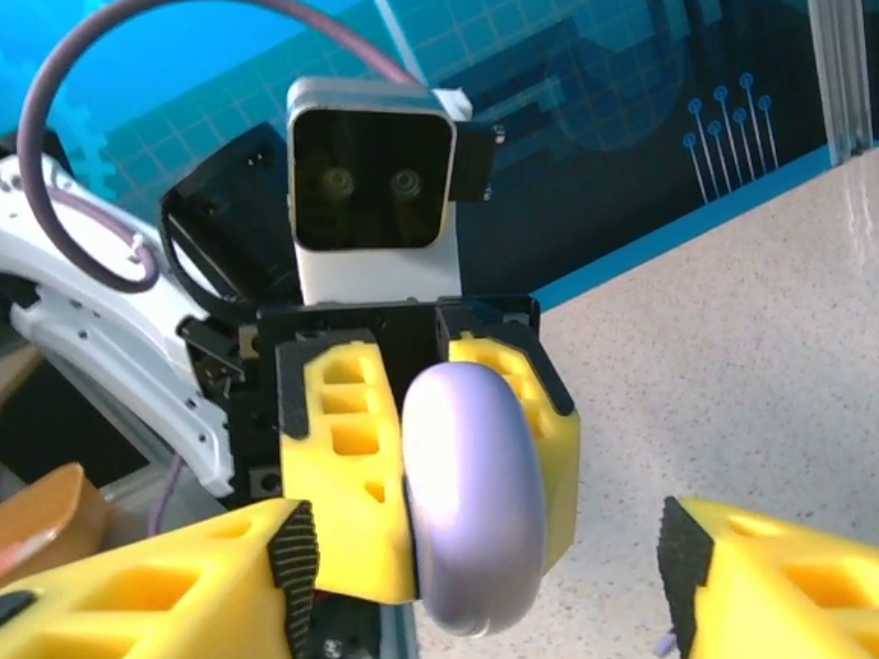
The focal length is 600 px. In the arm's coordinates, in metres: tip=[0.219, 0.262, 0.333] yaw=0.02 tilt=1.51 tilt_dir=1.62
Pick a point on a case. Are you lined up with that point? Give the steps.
Case: at (472, 515)
Where the gripper would land if it went straight down: (491, 534)
Error right in the picture ≈ -0.002 m
Error up in the picture ≈ 0.002 m
Picture right, in the arm's axes = (cos(yaw), sin(yaw)) = (cos(0.02), sin(0.02)) = (1.000, 0.020)
Picture up, in the arm's axes = (-sin(yaw), cos(yaw)) = (-0.020, 1.000)
Move = error right · picture right + error up · picture up = -0.002 · (1.000, 0.020) + 0.002 · (-0.020, 1.000) = (-0.002, 0.002) m
Goal = tip + move = (0.219, 0.262) + (-0.002, 0.002) = (0.217, 0.264) m
Length of the move = √((-0.002)² + 0.002²) = 0.003 m
Lined up (within 0.02 m)? 0.003 < 0.02, so yes
